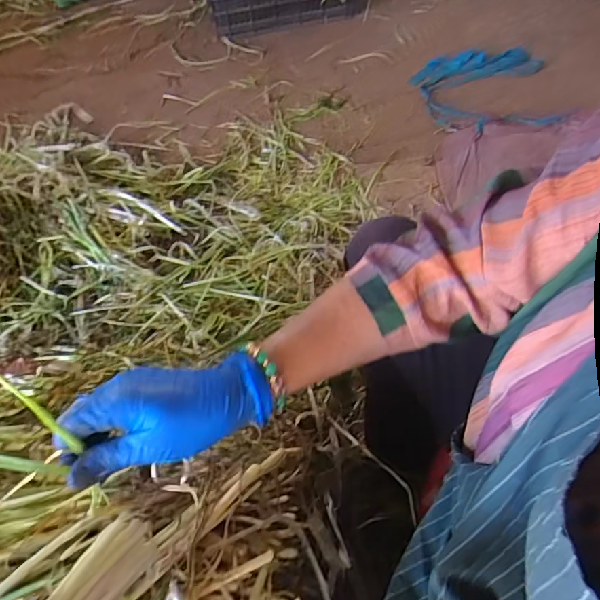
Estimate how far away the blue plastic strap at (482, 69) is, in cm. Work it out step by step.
Opposite edges: (410, 80), (544, 66)
Real size ≈ 37.2 cm
Size in the image = sqrt((544 - 410)^2 + (80 - 66)^2) = 135 px
Focal length ≈ 480 px
Distance = focal length * real size / size in the image = 480 * 37.2 / 135 = 132.3 cm
